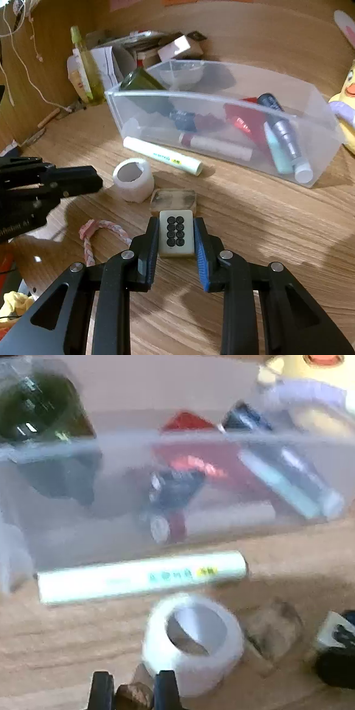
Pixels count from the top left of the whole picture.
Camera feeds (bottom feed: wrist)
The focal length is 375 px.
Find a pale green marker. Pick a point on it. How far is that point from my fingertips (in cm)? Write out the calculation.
Where the fingertips would meet: pixel (135, 687), depth ≈ 13.1 cm
Pale green marker: pixel (142, 578), depth ≈ 18.0 cm
Forward = object depth - fingertip depth = 18.0 - 13.1 = 4.9 cm
Right of the fingertips ≈ 0.4 cm
Down from the fingertips ≈ -4.0 cm
Total distance = √(forward² + right² + down²) = √(4.9² + 0.4² + (-4.0)²) = 6.3 cm
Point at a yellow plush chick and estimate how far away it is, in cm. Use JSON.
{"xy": [350, 360], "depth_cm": 27.1}
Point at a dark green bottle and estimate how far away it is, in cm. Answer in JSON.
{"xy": [39, 415], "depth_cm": 13.4}
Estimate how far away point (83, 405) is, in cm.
27.3
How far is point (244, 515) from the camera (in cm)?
21.1
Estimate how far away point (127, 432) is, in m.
0.31
